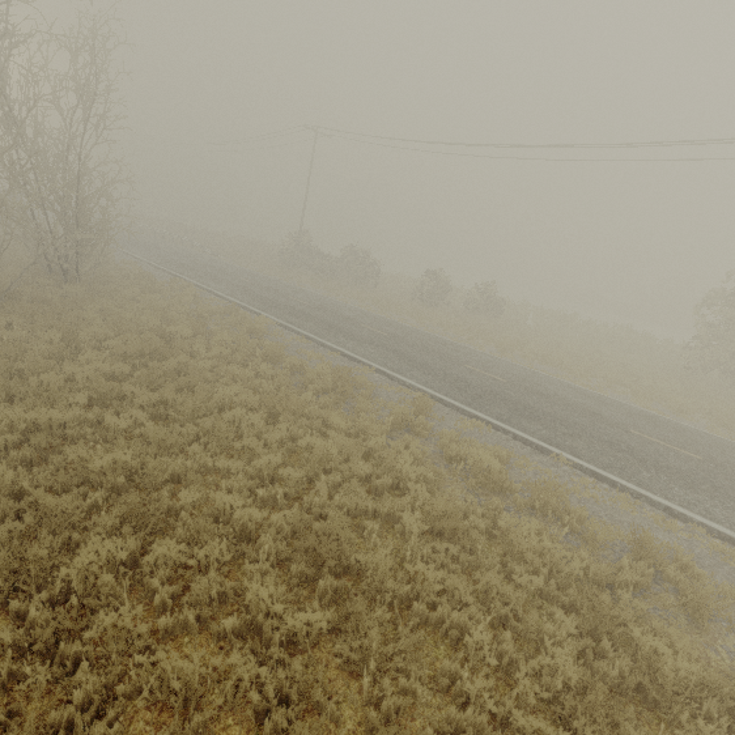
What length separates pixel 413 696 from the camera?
15.6ft

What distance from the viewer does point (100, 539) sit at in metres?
5.67

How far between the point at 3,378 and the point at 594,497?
12736mm

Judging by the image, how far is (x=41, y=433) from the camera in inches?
281

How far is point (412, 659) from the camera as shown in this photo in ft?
16.2

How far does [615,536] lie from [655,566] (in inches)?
30.3

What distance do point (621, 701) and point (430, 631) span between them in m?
2.27

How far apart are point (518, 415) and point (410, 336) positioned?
26.1ft

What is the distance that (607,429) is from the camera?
41.3 feet

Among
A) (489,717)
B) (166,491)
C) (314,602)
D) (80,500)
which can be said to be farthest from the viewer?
(166,491)

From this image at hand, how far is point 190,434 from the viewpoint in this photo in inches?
334

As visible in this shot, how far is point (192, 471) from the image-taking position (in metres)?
7.57

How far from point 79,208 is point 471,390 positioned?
59.0 ft

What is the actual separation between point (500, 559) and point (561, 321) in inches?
1088

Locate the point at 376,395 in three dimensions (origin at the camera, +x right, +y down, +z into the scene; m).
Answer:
(0.24, 0.82, 12.55)

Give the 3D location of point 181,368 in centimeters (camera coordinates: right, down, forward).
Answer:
(-518, 0, 1150)

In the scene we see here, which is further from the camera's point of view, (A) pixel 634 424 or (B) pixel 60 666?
(A) pixel 634 424

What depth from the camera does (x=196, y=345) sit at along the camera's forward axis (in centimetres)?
1309

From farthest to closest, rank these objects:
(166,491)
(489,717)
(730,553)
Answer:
(730,553), (166,491), (489,717)

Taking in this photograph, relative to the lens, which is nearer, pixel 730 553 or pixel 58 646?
pixel 58 646

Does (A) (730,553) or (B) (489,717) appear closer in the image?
(B) (489,717)

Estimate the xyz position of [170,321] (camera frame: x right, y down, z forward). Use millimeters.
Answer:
(-6961, -1659, 14585)

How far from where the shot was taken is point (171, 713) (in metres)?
4.17
